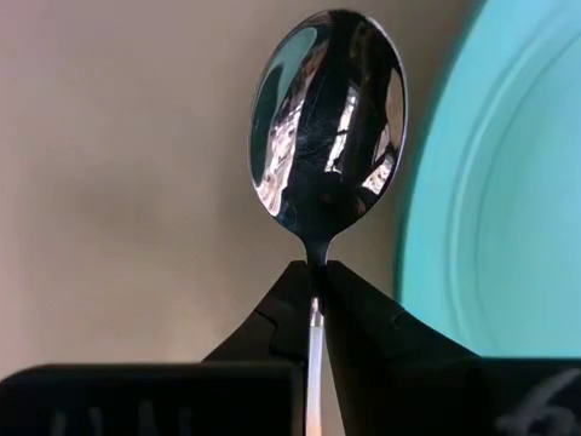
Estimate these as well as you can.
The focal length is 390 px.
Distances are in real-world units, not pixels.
distance point x=554, y=269 to point x=118, y=264: 6.0 inches.
distance between point x=144, y=32 and point x=431, y=333: 4.3 inches.
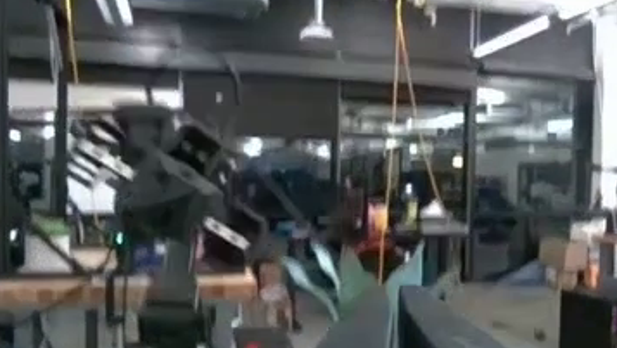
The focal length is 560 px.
distance point x=280, y=66 to point x=541, y=199: 110.0 inches.
distance between point x=604, y=286 and point x=368, y=11: 119.0 inches.
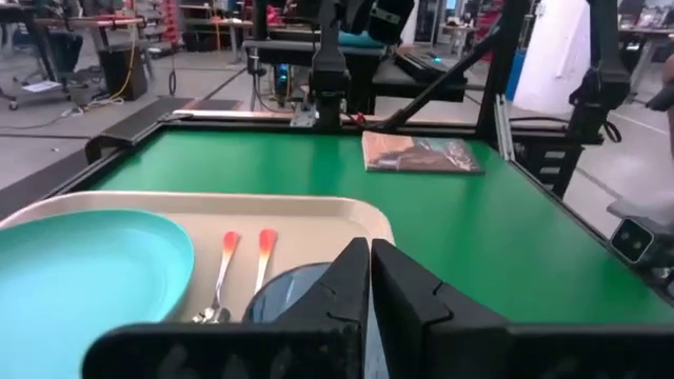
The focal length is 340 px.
distance point x=433, y=225 to point x=466, y=335: 22.7 inches.
distance between point x=394, y=31 and point x=344, y=216: 11.2 inches.
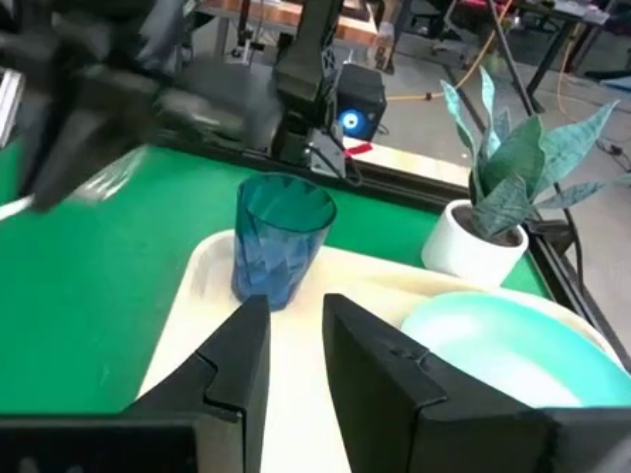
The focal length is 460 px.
distance point x=204, y=166 to point x=97, y=283: 10.4 inches.
distance between point x=400, y=26 and point x=23, y=435: 195.5 inches.
